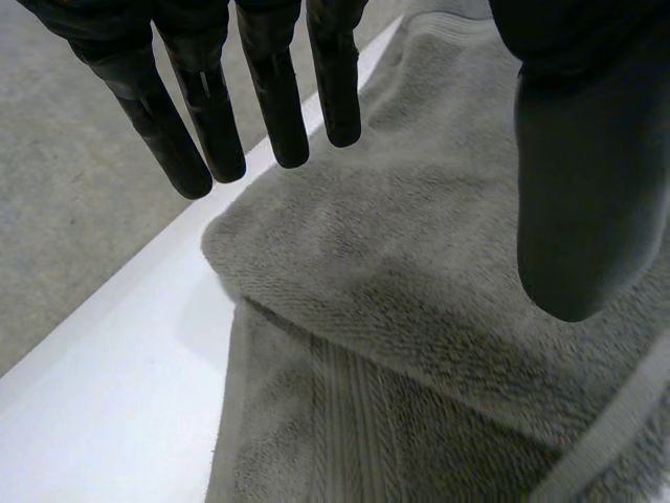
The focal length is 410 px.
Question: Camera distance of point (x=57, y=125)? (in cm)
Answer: Estimated at 59.9 centimetres.

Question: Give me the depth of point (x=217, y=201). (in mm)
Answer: I'd say 633 millimetres.

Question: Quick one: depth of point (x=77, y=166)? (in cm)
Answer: Point (x=77, y=166) sits about 62.0 centimetres away.

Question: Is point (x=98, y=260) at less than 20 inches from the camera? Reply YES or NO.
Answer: NO

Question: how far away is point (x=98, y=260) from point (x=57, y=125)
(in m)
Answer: I get 0.210 metres.

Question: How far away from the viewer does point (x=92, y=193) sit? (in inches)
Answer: Maybe 25.1 inches.

